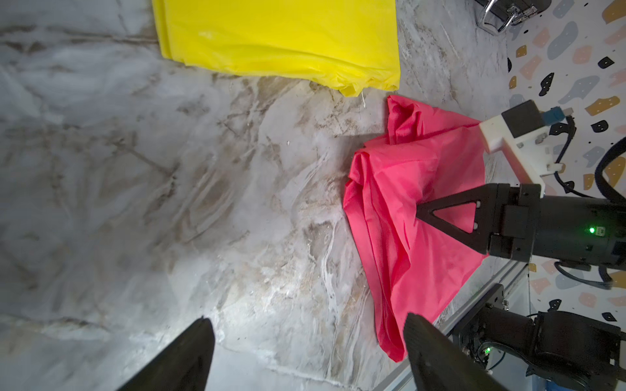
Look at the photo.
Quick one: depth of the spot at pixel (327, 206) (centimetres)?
Its depth is about 21.1 centimetres.

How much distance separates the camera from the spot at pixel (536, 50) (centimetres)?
It's 49.5 centimetres away.

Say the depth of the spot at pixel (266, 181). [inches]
That's 6.9 inches.

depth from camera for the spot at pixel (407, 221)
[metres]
0.241 metres, roughly.

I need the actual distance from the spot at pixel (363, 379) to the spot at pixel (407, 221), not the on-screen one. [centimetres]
approx 16.7 centimetres

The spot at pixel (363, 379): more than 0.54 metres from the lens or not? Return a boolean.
False

